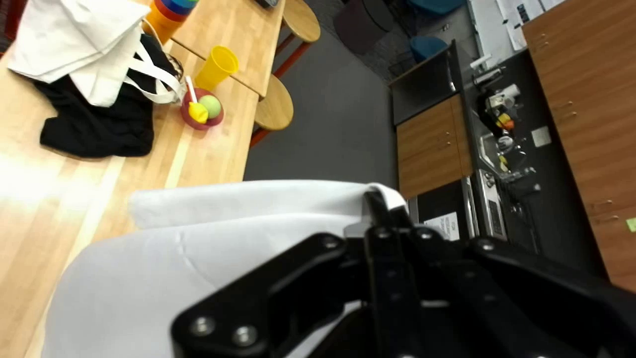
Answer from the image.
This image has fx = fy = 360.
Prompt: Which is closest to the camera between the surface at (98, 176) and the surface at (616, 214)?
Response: surface at (98, 176)

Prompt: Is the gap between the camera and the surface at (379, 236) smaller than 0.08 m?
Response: No.

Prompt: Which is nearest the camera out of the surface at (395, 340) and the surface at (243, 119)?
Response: surface at (395, 340)

